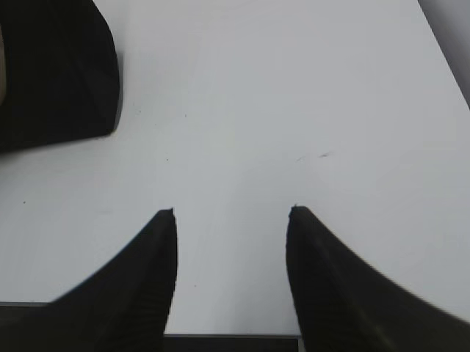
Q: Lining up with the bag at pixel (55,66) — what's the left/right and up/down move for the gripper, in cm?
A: left by 17.1; up by 1.1
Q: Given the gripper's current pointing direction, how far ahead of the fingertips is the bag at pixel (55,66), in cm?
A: 27.4
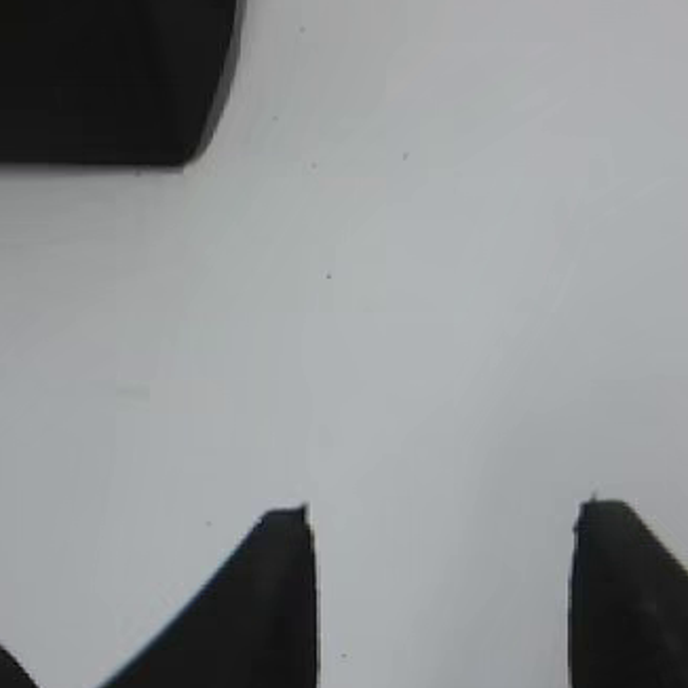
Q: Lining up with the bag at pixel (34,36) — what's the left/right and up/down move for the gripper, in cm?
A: left by 14.0; up by 3.0
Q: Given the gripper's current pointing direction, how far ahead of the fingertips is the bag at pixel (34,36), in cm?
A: 28.8
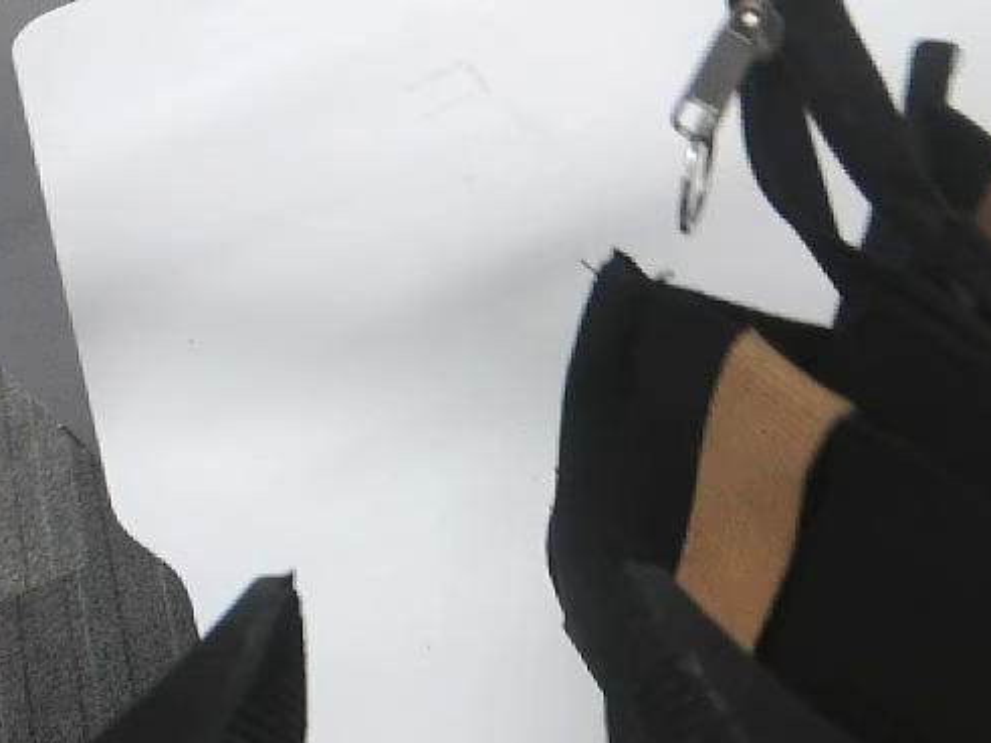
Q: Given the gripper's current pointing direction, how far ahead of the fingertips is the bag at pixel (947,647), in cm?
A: 6.7
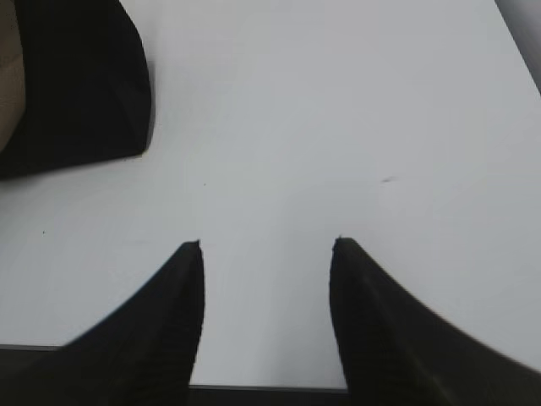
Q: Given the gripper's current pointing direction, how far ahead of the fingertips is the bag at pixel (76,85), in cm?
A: 27.8
